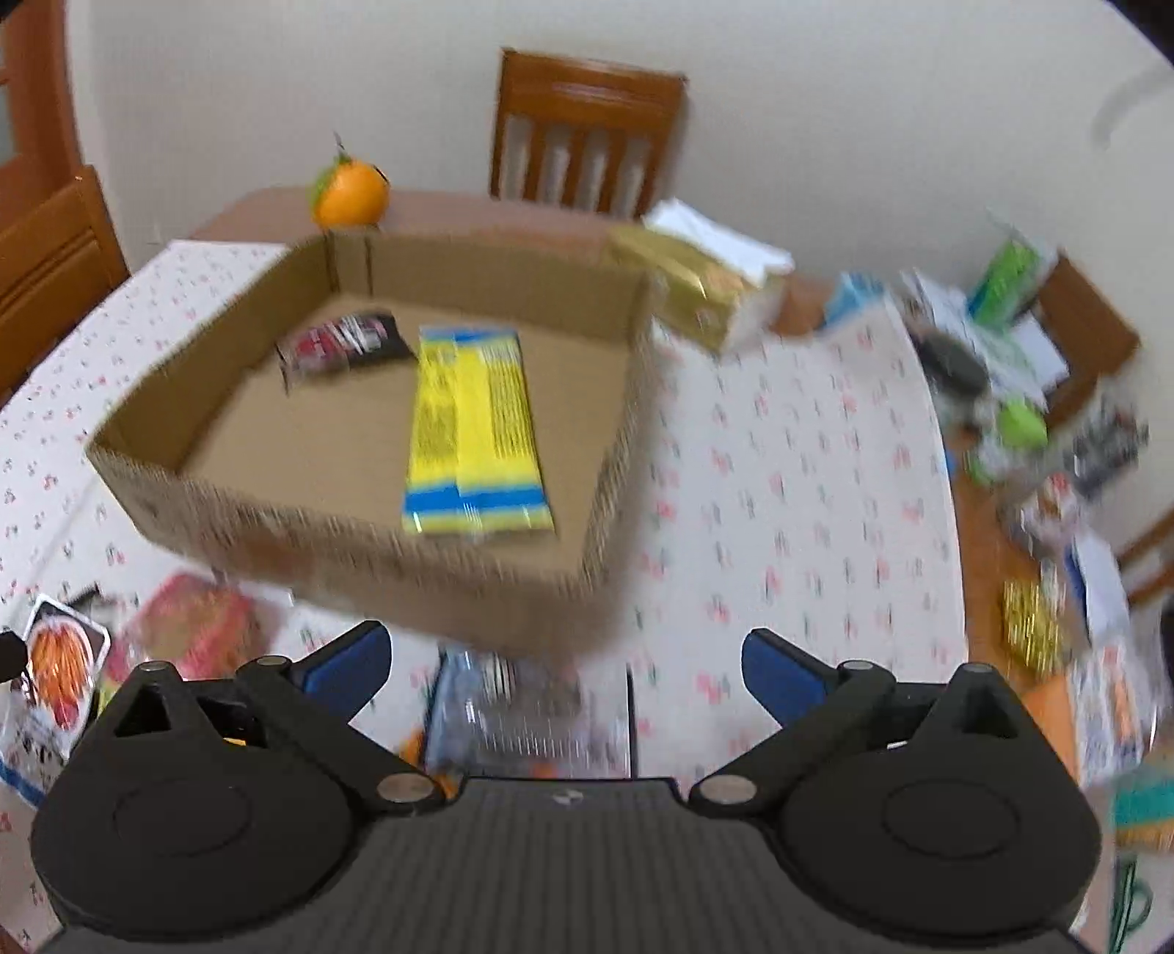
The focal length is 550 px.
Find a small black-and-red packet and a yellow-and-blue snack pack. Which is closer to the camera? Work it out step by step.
Small black-and-red packet: pixel (342, 342), depth ≈ 32.2 cm
Yellow-and-blue snack pack: pixel (474, 434), depth ≈ 28.6 cm
Comparison: 28.6 < 32.2
Closer: yellow-and-blue snack pack
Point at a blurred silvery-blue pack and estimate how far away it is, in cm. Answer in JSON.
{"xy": [514, 705], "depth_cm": 21.8}
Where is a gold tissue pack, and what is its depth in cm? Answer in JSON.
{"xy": [690, 283], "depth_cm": 38.6}
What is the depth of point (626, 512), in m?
0.31
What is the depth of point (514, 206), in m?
0.56
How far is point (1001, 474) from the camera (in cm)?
35.5
